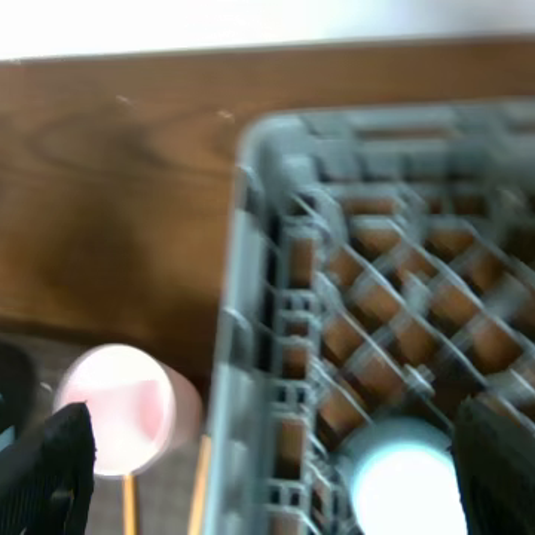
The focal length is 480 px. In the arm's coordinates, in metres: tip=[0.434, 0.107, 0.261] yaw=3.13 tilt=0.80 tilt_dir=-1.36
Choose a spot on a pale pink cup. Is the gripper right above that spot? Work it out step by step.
Pale pink cup: pixel (141, 399)
Where the gripper would land: (359, 439)
Error right in the image ~ -0.145 m
Error up in the image ~ 0.024 m
Image right, in the arm's axes = (cos(yaw), sin(yaw)) = (cos(3.13), sin(3.13)) = (-1.000, 0.012)
Image up, in the arm's axes = (-sin(yaw), cos(yaw)) = (-0.012, -1.000)
Move = error right * image right + error up * image up = -0.145 * (-1.000, 0.012) + 0.024 * (-0.012, -1.000) = (0.145, -0.026) m
Target = tip + move = (0.434, 0.107) + (0.145, -0.026) = (0.579, 0.081) m
Distance to move = sqrt(0.145**2 + (-0.026)**2) = 0.147 m
Lined up (within 0.02 m)? 0.147 >= 0.02, so no
